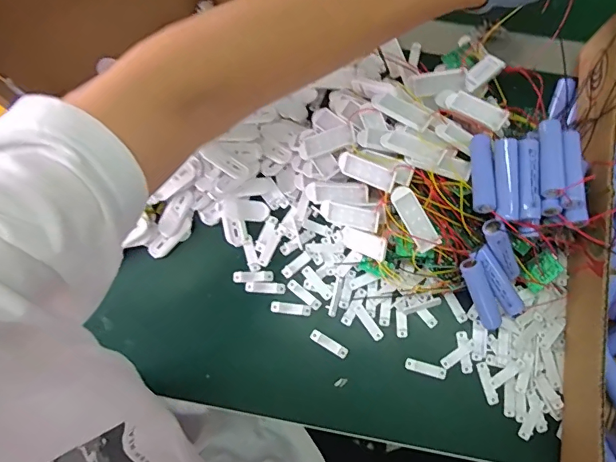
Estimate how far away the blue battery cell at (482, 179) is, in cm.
38.0
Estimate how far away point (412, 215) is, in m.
0.385
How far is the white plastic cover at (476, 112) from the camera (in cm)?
41.5
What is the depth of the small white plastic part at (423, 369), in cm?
42.2
